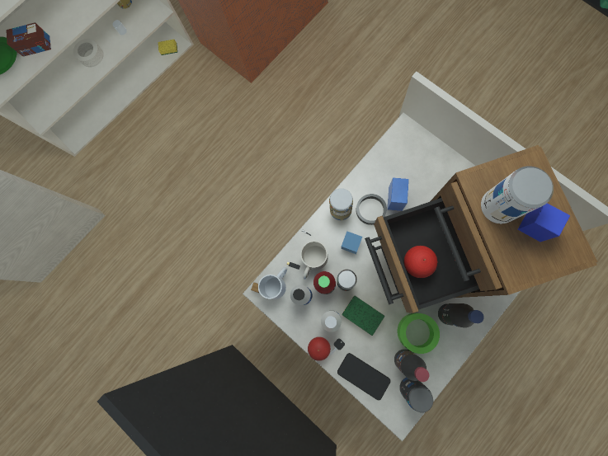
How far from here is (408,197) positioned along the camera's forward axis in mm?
1160

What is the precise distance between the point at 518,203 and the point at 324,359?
27.08 inches

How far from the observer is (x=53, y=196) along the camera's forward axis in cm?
159.0

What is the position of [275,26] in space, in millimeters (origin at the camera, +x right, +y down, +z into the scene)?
(-134, -978, 1852)

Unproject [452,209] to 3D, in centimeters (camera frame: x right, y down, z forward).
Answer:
(29.1, -3.7, 73.2)

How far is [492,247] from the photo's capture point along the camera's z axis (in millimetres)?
665

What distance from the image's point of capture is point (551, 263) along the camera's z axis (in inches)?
25.64

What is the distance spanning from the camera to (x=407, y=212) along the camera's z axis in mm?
807

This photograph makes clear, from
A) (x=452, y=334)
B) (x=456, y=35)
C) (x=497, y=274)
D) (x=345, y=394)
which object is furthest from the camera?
(x=456, y=35)

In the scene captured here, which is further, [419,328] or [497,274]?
[419,328]

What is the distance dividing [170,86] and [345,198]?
1.469 meters

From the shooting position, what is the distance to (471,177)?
69.4 cm

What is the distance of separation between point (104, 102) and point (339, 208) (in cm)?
165.9

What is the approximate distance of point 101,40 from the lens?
6.087 ft

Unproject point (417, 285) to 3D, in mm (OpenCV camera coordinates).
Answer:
(252, 129, 834)

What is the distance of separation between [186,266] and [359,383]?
1.097 meters

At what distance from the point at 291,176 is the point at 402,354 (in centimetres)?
111.5

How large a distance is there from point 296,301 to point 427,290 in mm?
352

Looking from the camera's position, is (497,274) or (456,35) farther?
(456,35)

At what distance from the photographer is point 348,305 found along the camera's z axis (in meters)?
1.084

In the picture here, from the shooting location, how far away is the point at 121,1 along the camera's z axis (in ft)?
6.006

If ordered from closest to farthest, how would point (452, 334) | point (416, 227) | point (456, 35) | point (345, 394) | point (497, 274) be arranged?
point (497, 274)
point (416, 227)
point (452, 334)
point (345, 394)
point (456, 35)
